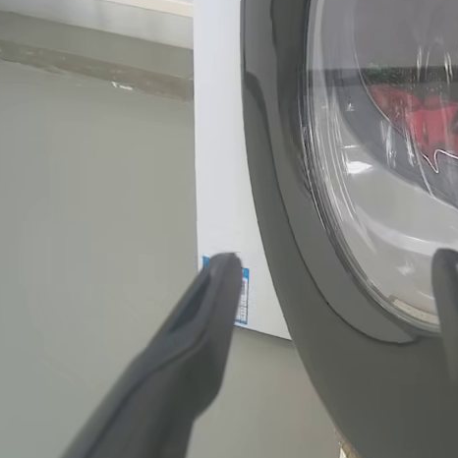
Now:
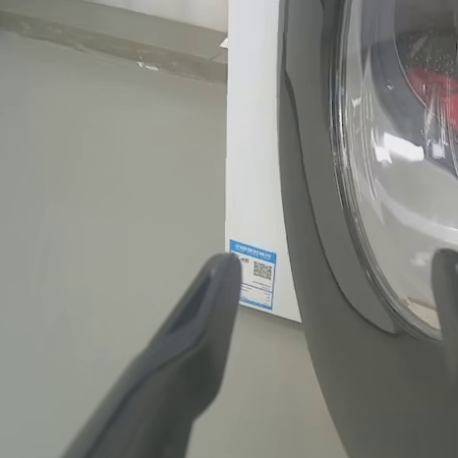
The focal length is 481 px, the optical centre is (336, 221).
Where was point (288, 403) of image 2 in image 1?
[265, 414]
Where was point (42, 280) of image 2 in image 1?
[15, 301]
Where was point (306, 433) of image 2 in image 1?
[283, 444]
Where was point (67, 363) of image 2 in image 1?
[40, 382]
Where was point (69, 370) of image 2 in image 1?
[43, 389]
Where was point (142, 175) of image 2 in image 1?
[116, 193]
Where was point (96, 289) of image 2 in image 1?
[70, 308]
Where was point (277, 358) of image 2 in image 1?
[254, 370]
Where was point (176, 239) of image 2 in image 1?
[151, 256]
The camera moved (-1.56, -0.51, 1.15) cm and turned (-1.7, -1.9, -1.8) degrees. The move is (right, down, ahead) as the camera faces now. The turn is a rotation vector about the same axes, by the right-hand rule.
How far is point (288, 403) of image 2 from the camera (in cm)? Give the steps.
Same point in image 1: (265, 414)
Lens distortion: small
Corrected for the turn = (265, 414) rotated by (1.7, 1.9, 1.8) degrees = (276, 395)
Parallax in x = 276 − 288 = -12 px
Pixels from centre = 276 − 336 = -60 px
Depth = (focal length × move right − pixels from centre × move ahead) ÷ parallax = (481 × (-1.56) − (-60) × 1.15) ÷ (-12) = (-750.36 − (-69)) ÷ (-12) = -681.36 ÷ (-12) = 56.8 cm
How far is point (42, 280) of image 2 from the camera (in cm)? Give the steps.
Same point in image 1: (15, 301)
Lens distortion: too large to triangulate
Depth ≈ 61.7 cm
